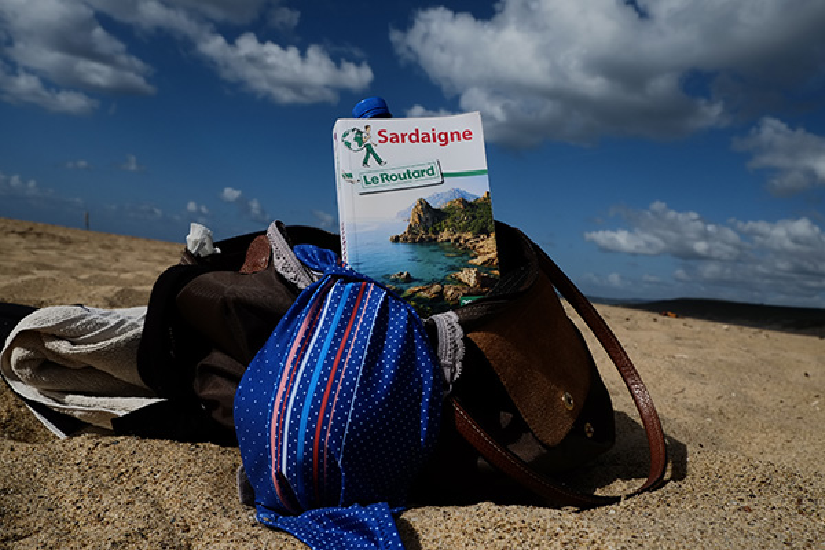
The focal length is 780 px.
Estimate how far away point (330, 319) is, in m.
0.604
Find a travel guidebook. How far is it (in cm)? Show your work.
Pixel: (417, 206)
Edge pixels: (382, 118), (455, 305)
Apparent size = sqrt((455 - 382)^2 + (305 - 118)^2) = 201 px
Physical size: about 17.9 cm
Depth = focal length * physical size / apparent size = 780 * 17.9 / 201 = 69.5 cm
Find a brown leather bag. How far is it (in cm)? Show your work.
Pixel: (531, 391)
Edge pixels: (520, 501), (539, 248)
Apparent size = sqrt((539 - 520)^2 + (501 - 248)^2) = 254 px
Physical size: about 21.9 cm
Depth = focal length * physical size / apparent size = 780 * 21.9 / 254 = 67.3 cm
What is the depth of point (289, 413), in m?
0.584
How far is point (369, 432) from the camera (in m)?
0.588
